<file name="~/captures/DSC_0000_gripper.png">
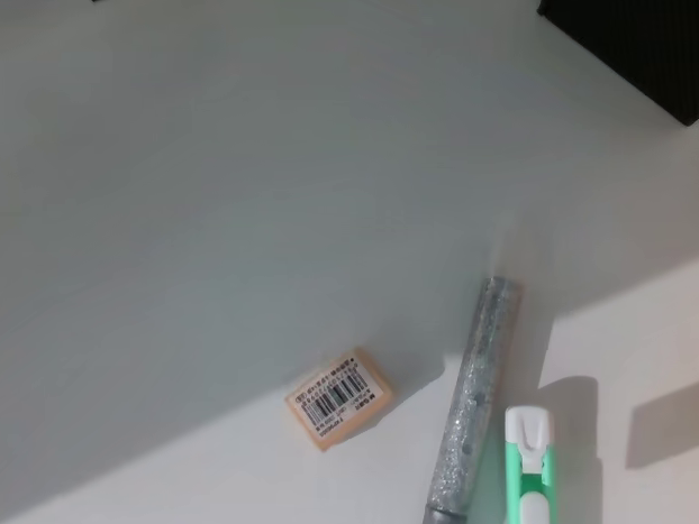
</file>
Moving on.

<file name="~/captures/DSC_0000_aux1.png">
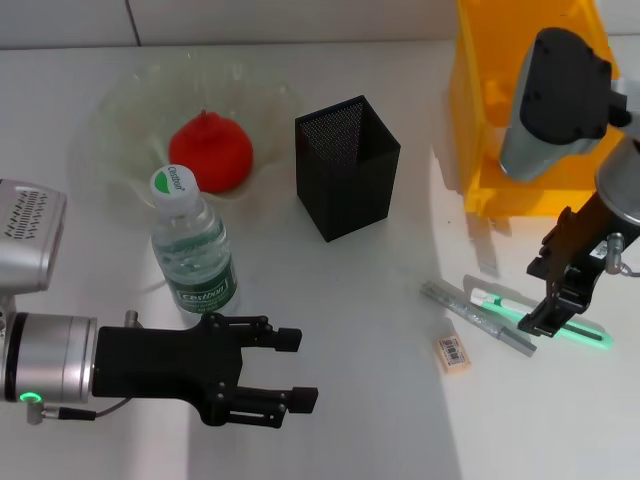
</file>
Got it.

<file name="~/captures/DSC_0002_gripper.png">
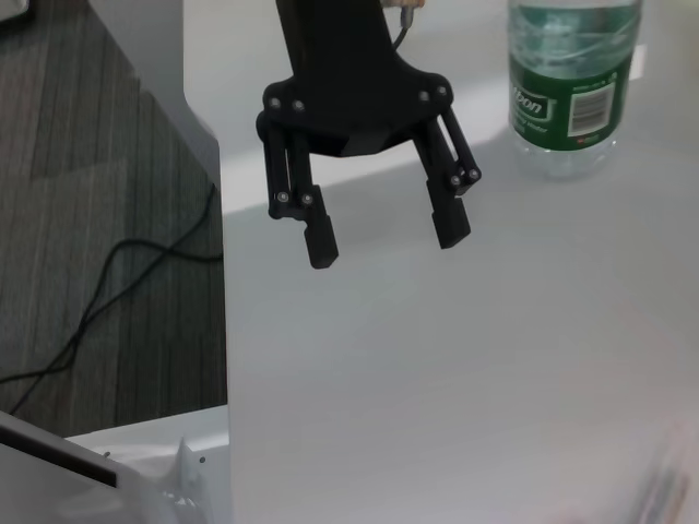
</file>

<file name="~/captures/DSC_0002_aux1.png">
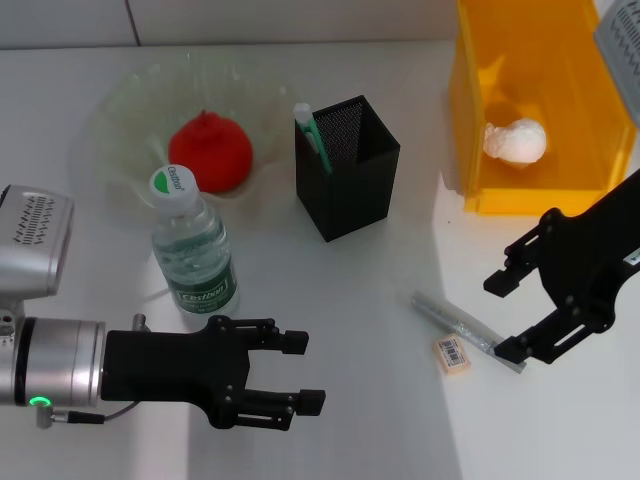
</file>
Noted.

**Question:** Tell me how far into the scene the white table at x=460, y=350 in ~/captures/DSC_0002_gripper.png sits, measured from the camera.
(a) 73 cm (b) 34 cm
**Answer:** (b)

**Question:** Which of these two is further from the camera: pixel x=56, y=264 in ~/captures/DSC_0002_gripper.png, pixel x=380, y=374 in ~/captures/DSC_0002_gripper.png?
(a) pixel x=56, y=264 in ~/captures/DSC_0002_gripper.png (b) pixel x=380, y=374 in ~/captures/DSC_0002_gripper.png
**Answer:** (a)

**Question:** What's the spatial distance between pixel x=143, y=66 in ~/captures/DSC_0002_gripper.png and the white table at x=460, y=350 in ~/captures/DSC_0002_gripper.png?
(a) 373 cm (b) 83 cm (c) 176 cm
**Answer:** (b)

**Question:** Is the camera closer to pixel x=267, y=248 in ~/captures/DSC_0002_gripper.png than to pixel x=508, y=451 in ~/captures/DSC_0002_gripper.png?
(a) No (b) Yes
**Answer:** (a)

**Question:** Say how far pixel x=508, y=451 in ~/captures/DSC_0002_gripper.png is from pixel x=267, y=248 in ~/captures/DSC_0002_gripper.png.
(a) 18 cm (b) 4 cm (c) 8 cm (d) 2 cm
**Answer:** (a)

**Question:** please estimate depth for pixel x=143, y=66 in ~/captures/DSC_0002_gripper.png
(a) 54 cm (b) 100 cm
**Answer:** (b)

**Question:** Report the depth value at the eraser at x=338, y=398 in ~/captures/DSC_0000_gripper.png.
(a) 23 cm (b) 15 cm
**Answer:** (a)

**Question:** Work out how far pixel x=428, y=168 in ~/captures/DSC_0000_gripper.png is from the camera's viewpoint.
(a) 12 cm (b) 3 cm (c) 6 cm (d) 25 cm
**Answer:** (d)

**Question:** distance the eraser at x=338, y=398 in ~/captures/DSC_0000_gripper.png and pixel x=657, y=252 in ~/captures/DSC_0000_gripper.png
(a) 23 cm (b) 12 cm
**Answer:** (b)

